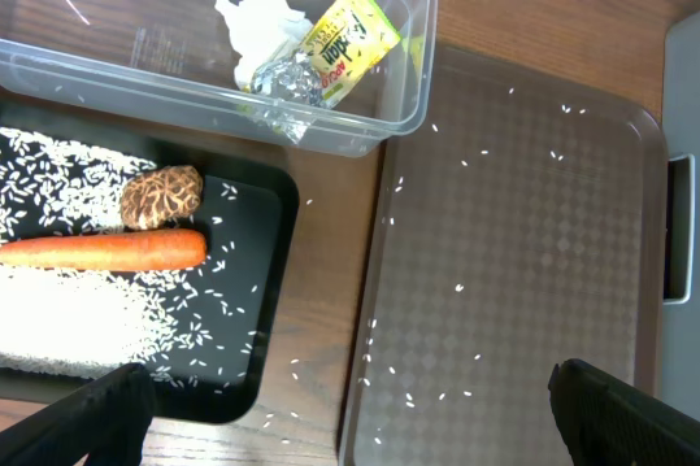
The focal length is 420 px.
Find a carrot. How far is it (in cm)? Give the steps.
Pixel: (156, 251)
Opposite edges: (98, 236), (100, 269)
Apparent span = √((100 - 98)² + (269 - 236)²) = 33 px
Real span ≈ 2.4 cm
Depth = focal length × real span / apparent span = 420 × 2.4 / 33 = 30.5 cm
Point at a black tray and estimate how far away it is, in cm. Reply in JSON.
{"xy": [260, 216], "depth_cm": 34.0}
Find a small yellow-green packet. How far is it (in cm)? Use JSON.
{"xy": [352, 38], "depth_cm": 33.3}
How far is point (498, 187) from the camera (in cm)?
39.6
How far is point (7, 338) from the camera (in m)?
0.294
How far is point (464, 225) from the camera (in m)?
0.384
